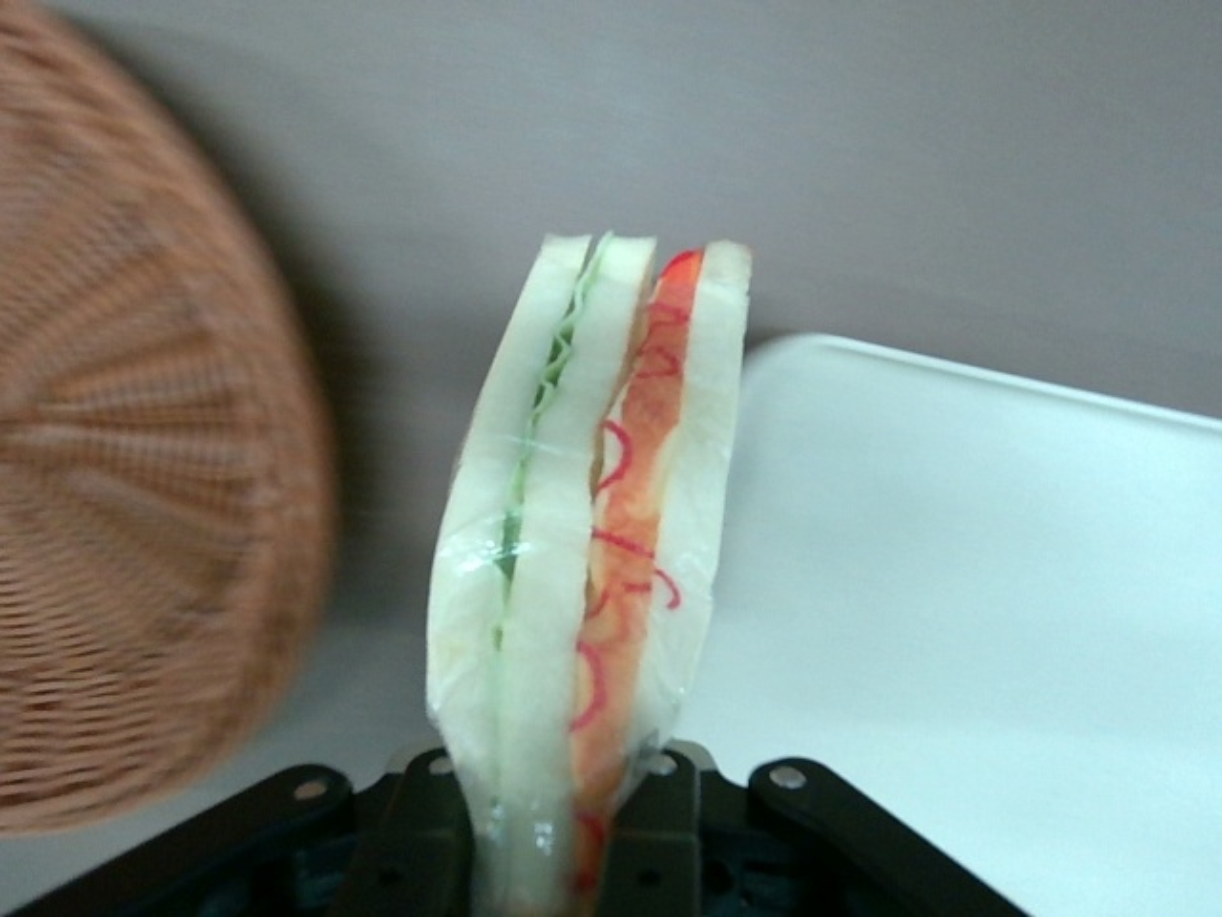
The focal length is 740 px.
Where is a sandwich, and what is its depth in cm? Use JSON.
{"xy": [589, 554], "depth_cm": 12.1}
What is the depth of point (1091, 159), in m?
0.235
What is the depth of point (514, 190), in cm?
24.2
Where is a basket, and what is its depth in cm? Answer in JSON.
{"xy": [136, 480], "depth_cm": 26.9}
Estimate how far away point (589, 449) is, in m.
0.129
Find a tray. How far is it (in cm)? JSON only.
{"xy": [953, 612], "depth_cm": 28.4}
